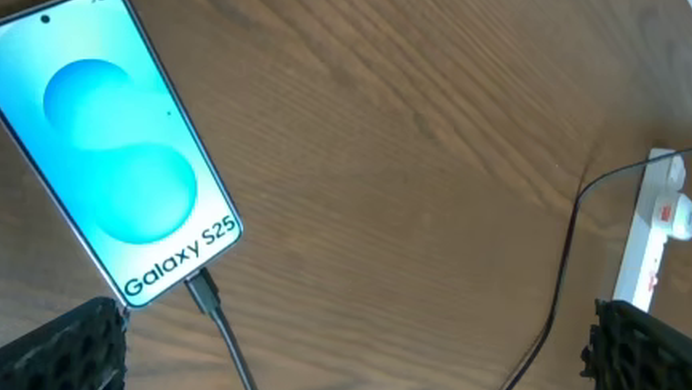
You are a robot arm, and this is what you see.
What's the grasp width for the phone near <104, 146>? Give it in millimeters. Something like 69mm.
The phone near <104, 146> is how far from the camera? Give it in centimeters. 23.9cm from the camera.
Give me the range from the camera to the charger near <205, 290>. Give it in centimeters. Roughly 28.3cm.
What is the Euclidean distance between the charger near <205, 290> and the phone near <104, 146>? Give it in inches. 3.8in
